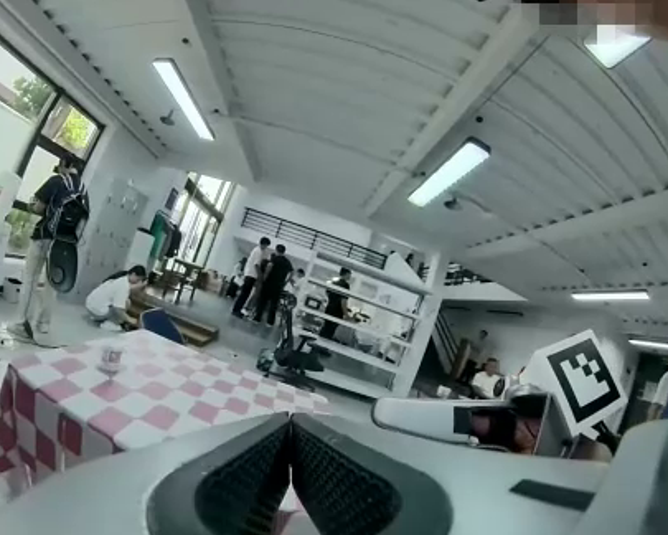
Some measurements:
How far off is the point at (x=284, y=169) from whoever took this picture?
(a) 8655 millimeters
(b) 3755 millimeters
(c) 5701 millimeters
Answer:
b
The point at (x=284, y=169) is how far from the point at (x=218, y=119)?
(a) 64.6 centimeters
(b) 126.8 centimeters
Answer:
b
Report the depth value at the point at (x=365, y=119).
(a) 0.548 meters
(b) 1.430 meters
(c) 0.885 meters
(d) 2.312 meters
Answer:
d
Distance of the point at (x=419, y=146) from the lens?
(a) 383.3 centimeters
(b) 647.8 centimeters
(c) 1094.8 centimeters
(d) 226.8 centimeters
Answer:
d
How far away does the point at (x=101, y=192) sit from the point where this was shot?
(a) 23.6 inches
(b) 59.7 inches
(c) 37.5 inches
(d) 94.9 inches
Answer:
d
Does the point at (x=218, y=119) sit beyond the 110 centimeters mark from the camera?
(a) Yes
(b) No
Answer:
a
